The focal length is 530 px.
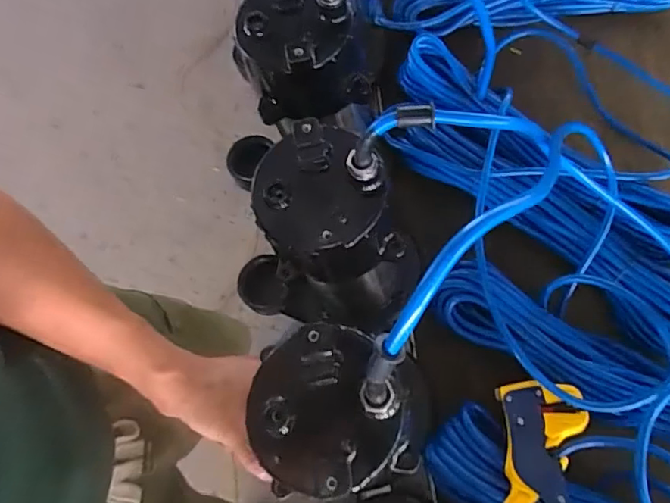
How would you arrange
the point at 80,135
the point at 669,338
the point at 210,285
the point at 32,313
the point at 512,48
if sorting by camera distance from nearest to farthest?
1. the point at 32,313
2. the point at 669,338
3. the point at 512,48
4. the point at 210,285
5. the point at 80,135

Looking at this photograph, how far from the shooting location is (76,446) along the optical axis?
42.8 cm

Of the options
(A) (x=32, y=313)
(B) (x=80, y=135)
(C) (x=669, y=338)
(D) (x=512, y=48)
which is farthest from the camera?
(B) (x=80, y=135)

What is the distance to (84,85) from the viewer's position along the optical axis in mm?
1686

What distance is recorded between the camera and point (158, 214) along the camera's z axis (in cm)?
156.0

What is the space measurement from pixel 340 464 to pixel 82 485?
0.780 ft

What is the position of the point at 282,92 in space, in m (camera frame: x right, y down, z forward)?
(-0.038, -0.120, 0.396)

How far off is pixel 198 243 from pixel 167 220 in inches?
4.78

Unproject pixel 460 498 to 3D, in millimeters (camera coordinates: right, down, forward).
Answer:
(108, 205, 456)

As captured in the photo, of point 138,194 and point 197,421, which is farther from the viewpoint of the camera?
point 138,194

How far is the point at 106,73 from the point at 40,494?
162.9 centimetres

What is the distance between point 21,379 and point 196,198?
3.857 ft

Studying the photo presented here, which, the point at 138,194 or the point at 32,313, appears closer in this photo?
the point at 32,313

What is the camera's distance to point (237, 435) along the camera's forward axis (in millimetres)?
469

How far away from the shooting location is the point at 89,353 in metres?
0.447

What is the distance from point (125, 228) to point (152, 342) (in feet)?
3.906

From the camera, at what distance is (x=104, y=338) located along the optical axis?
440mm

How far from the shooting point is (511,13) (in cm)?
59.4

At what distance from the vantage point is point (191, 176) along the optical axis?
5.149 ft

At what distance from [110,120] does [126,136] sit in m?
0.079

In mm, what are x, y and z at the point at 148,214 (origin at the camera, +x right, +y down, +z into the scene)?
(-511, -113, 1566)

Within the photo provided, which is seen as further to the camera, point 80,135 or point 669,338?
point 80,135

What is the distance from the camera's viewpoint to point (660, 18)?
0.577 m
